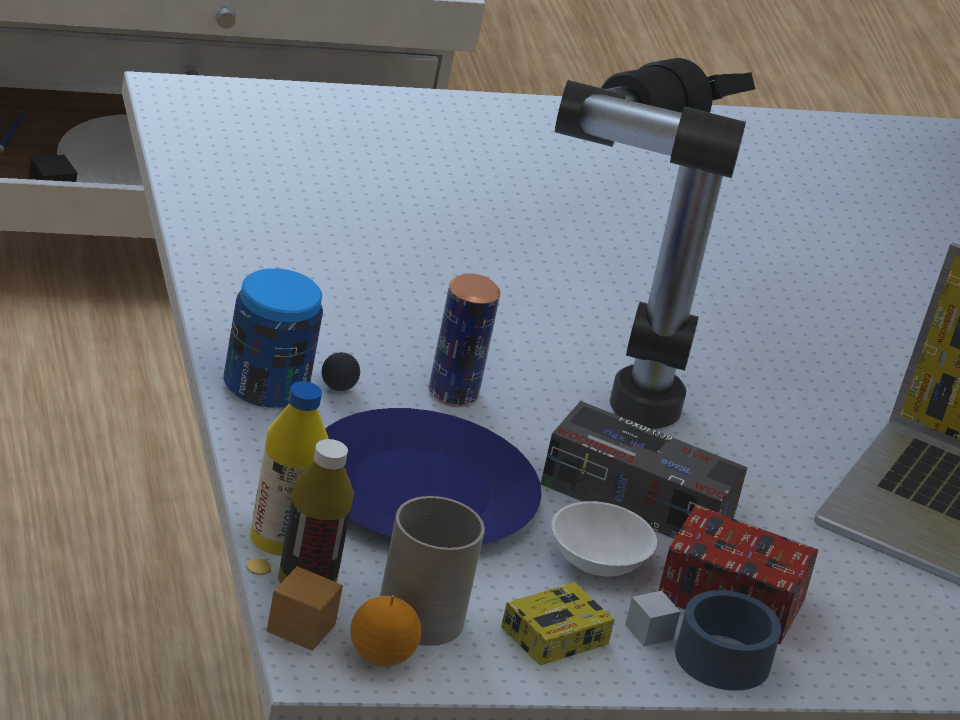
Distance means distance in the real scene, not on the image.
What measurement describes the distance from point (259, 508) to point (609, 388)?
1.684ft

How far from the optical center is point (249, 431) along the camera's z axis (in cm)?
367.3

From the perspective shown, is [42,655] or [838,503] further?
[42,655]

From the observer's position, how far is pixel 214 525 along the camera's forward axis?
4574 mm

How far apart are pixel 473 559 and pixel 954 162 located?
1.24 m

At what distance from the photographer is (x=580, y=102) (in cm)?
385.3

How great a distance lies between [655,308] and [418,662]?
528 mm

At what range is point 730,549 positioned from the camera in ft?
11.60

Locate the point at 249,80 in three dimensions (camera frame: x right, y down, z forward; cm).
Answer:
(-26.8, -32.5, 427.5)

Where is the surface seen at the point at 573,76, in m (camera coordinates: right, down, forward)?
(0.146, -0.443, 5.734)

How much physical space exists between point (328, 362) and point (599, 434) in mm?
294

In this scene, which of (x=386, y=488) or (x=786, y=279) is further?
(x=786, y=279)

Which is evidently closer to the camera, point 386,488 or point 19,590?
point 386,488

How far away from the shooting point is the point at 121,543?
4.51 meters

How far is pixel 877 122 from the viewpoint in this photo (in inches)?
175.69

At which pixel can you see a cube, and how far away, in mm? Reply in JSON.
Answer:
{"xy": [304, 608], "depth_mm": 3372}

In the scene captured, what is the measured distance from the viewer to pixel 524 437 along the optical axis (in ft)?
12.30

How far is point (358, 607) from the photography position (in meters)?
3.46
